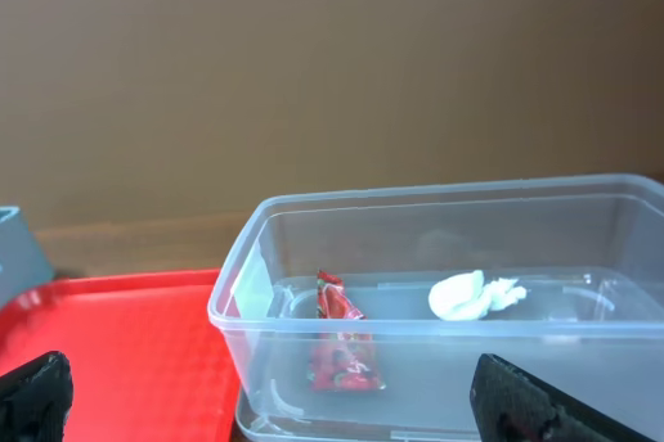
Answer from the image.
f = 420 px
How far would my fingertips travel in a straight line to get to the red wrapper? (Unit: centimetres) Just the number.

16.4

What's the horizontal offset of the red tray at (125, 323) from the tool tip in this view? (Unit: centimetres) Just the number. Count right as positive.

-15.4

Along the approach direction, how far must the gripper still advance to reach the red tray? (Unit: centimetres) Just the number.

27.6

